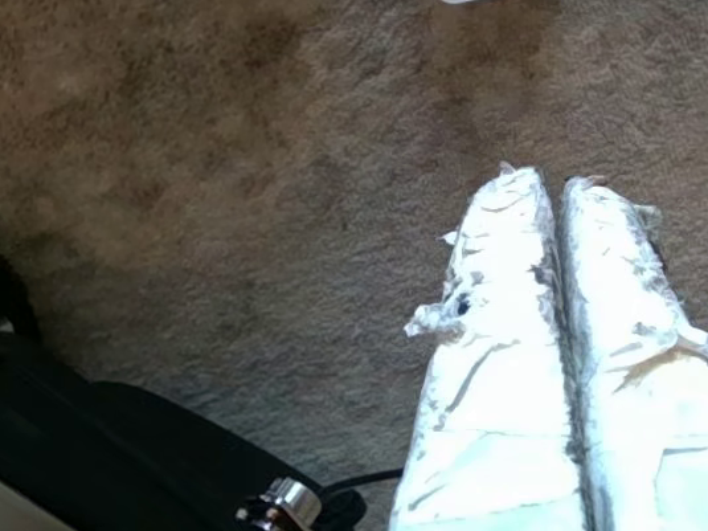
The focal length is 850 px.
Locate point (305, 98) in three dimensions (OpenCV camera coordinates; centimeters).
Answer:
(-2.8, -10.0, 52.1)

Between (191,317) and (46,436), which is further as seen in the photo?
(191,317)

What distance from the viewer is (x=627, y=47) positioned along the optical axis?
18.85 inches

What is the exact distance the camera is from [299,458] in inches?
23.05

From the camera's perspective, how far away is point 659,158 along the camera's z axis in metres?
0.491

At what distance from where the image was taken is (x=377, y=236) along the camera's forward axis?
21.03 inches

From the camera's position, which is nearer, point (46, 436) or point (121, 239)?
point (46, 436)

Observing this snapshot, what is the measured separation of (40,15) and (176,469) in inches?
11.95

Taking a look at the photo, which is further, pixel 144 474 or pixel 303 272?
pixel 303 272

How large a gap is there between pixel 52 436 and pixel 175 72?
0.256m

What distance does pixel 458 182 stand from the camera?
20.37 inches

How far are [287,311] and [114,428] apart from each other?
192 millimetres

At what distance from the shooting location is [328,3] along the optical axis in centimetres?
50.4

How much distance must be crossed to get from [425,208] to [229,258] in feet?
0.423

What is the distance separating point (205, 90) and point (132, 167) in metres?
0.068

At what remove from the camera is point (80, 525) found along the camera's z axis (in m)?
0.329

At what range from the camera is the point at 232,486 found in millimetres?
391

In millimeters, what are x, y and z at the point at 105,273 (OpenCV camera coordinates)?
(-156, 5, 573)

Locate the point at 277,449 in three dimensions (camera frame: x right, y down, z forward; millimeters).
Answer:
(-49, 123, 585)

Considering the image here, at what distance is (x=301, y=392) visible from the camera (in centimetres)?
57.0

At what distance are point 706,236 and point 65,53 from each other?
1.326ft
